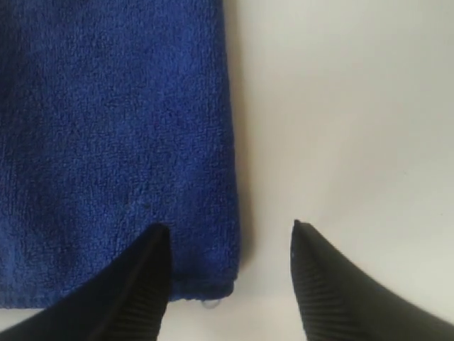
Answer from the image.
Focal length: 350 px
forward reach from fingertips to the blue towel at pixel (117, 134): 1.4 in
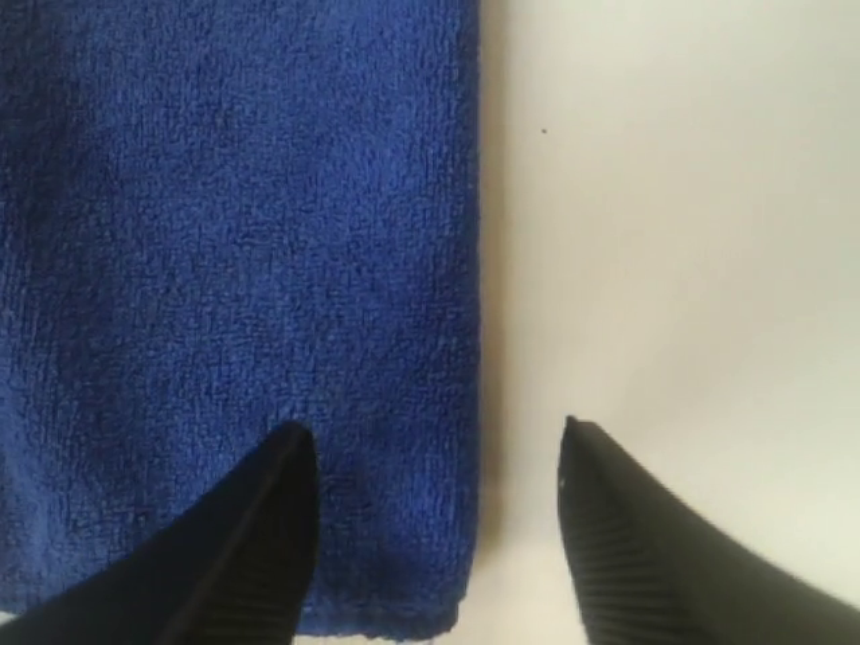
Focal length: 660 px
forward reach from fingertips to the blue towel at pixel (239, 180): 1.2 in
